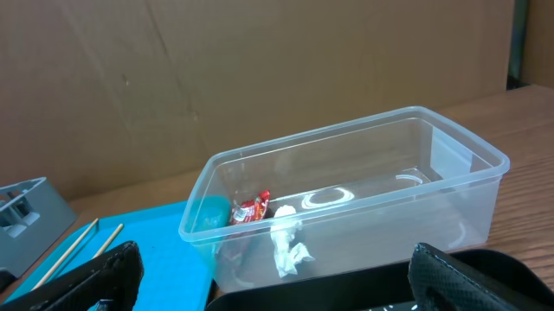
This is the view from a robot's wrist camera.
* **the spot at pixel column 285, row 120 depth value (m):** 0.612
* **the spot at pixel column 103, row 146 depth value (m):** 0.619
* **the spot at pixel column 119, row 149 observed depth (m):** 0.622
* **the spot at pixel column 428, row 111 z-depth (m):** 0.375
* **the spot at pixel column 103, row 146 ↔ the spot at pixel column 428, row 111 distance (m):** 0.636
